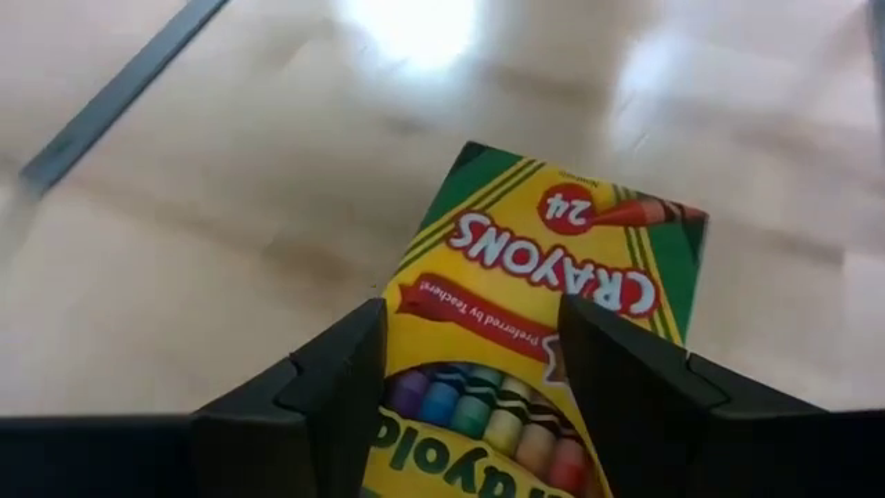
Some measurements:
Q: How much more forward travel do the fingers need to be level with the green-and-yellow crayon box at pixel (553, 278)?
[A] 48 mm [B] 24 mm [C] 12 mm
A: C
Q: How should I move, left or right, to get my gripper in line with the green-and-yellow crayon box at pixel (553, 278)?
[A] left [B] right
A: B
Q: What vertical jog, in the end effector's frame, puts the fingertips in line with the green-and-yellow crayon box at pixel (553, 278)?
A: up: 7 mm
